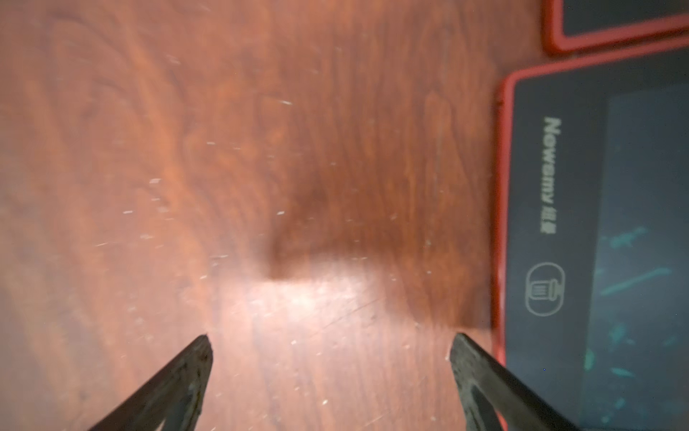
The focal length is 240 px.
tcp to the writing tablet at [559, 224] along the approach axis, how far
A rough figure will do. 14 mm ahead.
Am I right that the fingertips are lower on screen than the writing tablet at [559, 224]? Yes.
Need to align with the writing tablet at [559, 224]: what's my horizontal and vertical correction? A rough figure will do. Roughly 80 mm right and 45 mm up.
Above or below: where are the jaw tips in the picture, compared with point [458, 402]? The jaw tips appear above point [458, 402] in the picture.
